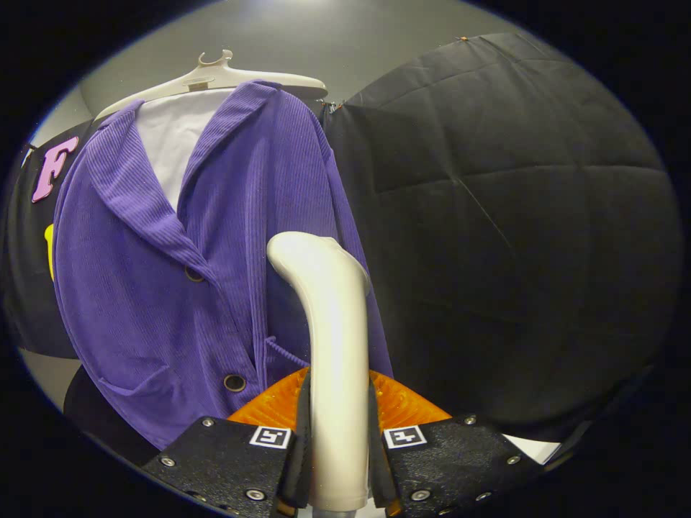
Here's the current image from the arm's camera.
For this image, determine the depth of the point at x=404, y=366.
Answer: It's 69.9 centimeters away.
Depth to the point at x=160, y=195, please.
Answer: It's about 15.4 centimeters away.
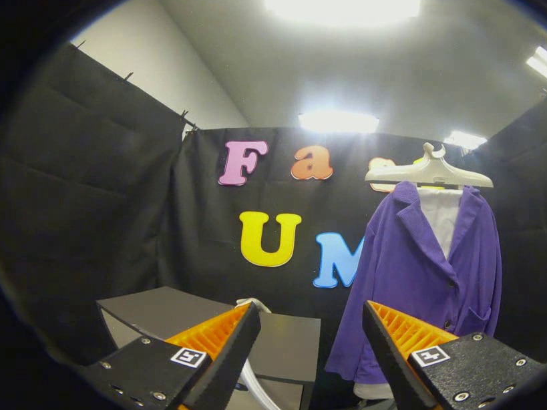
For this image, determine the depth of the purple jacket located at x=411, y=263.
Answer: It's 40.2 centimeters away.
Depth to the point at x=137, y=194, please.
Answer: It's about 93.2 centimeters away.
